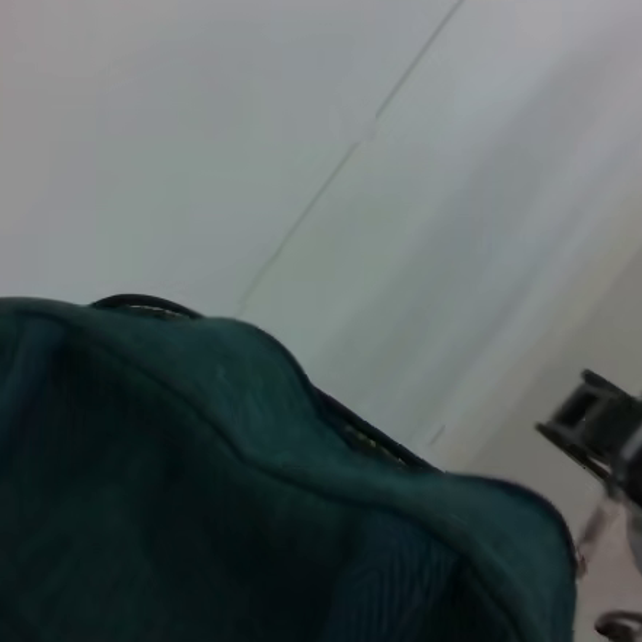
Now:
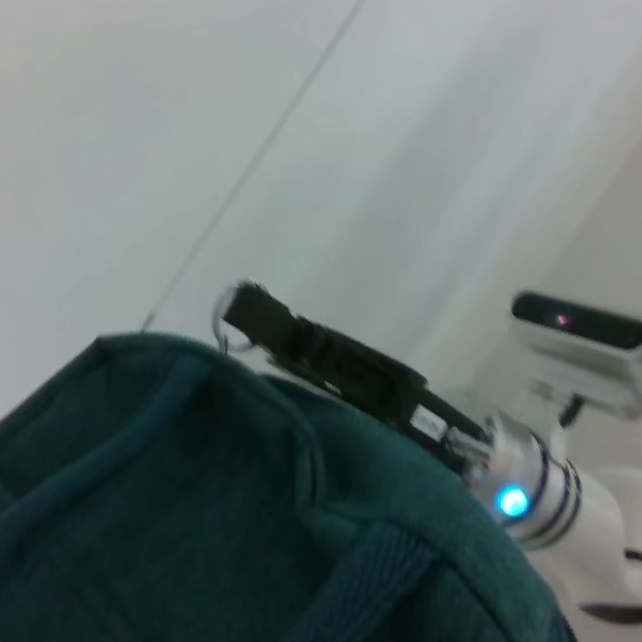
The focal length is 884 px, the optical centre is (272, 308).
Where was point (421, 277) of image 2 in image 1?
[498, 275]
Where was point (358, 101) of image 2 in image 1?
[451, 92]
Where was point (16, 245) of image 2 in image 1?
[90, 248]
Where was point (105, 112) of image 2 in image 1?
[189, 108]
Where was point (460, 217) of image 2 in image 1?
[544, 213]
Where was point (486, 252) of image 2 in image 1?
[567, 248]
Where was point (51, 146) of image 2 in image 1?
[131, 144]
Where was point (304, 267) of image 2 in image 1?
[382, 266]
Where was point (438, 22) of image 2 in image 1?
[541, 7]
